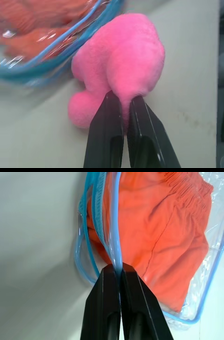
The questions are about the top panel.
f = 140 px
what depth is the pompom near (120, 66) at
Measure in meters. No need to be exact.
about 0.08m
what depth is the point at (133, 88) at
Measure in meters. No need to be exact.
about 0.07m
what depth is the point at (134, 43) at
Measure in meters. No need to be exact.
about 0.09m
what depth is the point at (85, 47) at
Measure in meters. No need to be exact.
about 0.11m
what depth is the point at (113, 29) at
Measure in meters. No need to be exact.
about 0.10m
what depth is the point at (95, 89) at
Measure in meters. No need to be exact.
about 0.11m
